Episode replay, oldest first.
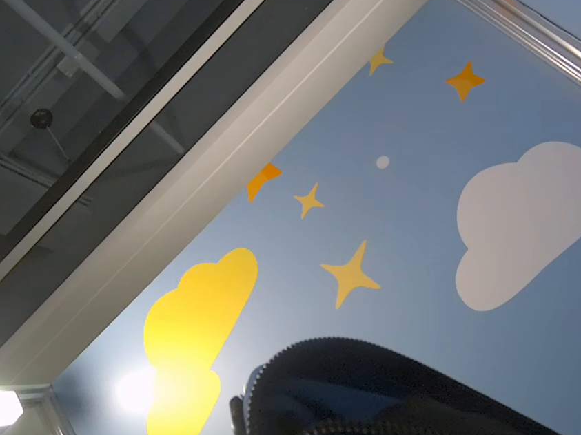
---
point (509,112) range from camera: 77.4 centimeters
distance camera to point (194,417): 77.1 centimeters
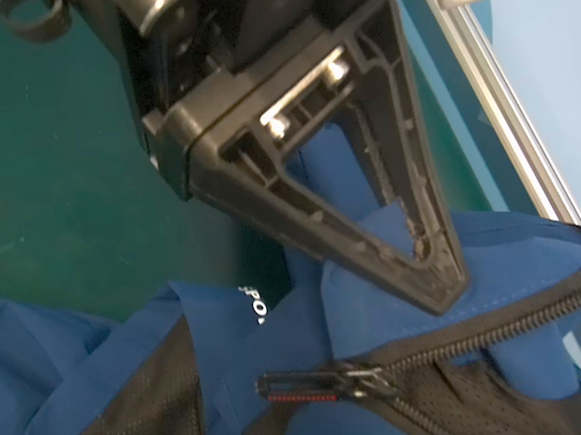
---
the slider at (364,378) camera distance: 13.5 centimeters
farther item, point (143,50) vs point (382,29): point (382,29)
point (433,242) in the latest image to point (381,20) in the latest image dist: 5.9 centimeters
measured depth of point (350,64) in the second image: 12.2 centimeters
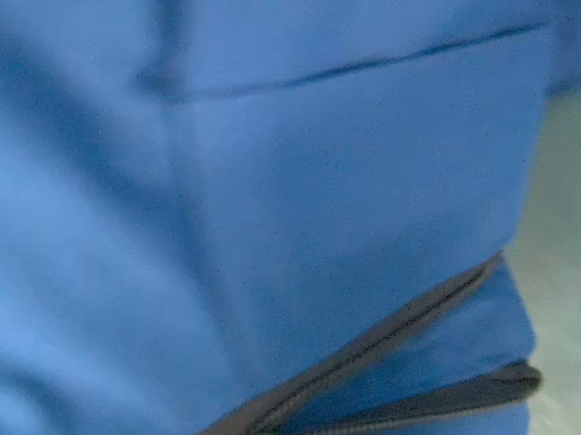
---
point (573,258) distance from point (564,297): 1.2 centimeters
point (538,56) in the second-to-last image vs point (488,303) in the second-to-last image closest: point (488,303) in the second-to-last image
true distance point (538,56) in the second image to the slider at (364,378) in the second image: 56.0 centimeters
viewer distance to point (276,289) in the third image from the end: 79.6 centimeters
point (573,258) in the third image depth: 15.7 centimeters
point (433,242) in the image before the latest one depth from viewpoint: 13.8 centimeters
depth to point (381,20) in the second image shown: 12.5 centimeters
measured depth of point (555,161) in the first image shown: 73.6 centimeters
